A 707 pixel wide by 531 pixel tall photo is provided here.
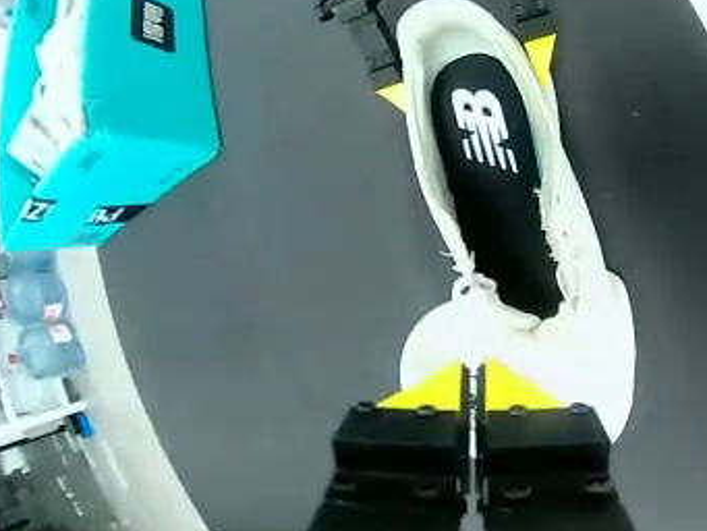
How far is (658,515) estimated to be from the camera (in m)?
0.251

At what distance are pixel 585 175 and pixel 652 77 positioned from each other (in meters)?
0.086

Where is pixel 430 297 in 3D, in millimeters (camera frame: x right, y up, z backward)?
(55, -24, -316)

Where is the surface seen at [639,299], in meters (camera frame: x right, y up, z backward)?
(0.187, -0.028, -0.246)

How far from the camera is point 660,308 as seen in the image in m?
0.240

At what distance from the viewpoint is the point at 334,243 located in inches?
13.70

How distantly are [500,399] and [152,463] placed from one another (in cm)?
63.2

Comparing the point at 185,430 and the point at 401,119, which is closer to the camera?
the point at 401,119

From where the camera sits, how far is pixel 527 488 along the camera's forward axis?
0.071 metres

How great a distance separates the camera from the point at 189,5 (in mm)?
384

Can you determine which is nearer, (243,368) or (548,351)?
(548,351)

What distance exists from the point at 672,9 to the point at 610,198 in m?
0.151

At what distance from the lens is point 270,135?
369 mm

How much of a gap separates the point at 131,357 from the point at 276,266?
302 mm

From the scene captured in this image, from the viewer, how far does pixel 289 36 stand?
0.352 metres

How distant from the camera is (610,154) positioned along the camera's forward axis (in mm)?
244

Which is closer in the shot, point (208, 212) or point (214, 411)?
point (208, 212)

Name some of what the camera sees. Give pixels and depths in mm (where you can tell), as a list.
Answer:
- shoe (573, 322)
- black insole (490, 164): 251 mm
- teal shoebox (108, 32)
